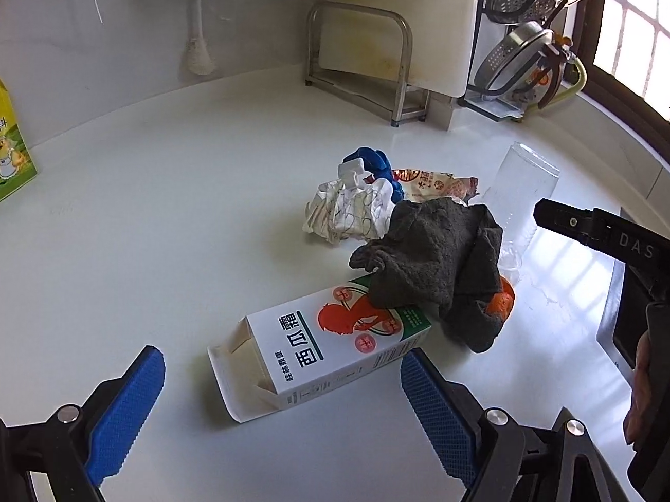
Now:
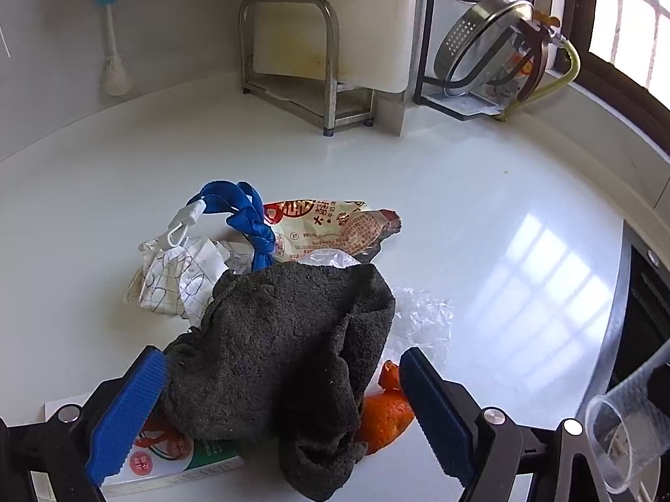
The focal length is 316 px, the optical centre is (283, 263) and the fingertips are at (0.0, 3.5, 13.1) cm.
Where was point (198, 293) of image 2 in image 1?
[379, 217]
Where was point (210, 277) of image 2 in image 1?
[384, 208]
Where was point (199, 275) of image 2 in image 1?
[380, 205]
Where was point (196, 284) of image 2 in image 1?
[377, 211]
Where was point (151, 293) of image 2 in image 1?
[345, 217]
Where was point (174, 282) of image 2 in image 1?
[361, 210]
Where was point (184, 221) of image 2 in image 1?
[355, 170]
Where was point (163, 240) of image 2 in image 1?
[347, 180]
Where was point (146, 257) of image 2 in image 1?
[329, 193]
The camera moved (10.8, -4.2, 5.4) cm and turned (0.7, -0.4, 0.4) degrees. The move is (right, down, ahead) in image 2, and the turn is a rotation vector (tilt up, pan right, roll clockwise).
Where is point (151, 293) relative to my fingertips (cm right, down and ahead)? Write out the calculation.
Match in image 1: (345, 217)
Lens distortion: small
Corrected for the turn = (345, 217) rotated by (-0.7, 0.4, -0.4) degrees = (347, 220)
Disparity in x = 347 - 151 = 196 px
Pixels from centre = 347 - 283 = 64 px
Depth = (focal length × move right - pixels from centre × move ahead) / disparity = (316 × 10.8 - 64 × 5.4) / 196 = (3412.8 - 345.6) / 196 = 3067.2 / 196 = 15.6 cm
Right of the camera ≈ -7.0 cm
Down from the camera ≈ 1.6 cm
From the fingertips = (right, down, depth) - fingertips = (-7.0, 1.6, 15.6) - (0.0, 3.5, 13.1) = (-7.0, -1.9, 2.5) cm
Would the fingertips close on that exact spot? no
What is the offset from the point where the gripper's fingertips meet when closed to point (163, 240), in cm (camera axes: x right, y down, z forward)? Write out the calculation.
Match in image 1: (347, 180)
Lens distortion: small
Corrected for the turn = (347, 180) rotated by (-0.7, 0.4, -0.4) degrees = (349, 184)
Disparity in x = 349 - 163 = 186 px
Pixels from centre = 349 - 283 = 66 px
Depth = (focal length × move right - pixels from centre × move ahead) / disparity = (316 × 10.8 - 66 × 5.4) / 186 = (3412.8 - 356.4) / 186 = 3056.4 / 186 = 16.4 cm
Right of the camera ≈ -6.6 cm
Down from the camera ≈ -1.2 cm
From the fingertips = (right, down, depth) - fingertips = (-6.6, -1.2, 16.4) - (0.0, 3.5, 13.1) = (-6.6, -4.7, 3.3) cm
Would the fingertips close on that exact spot? no
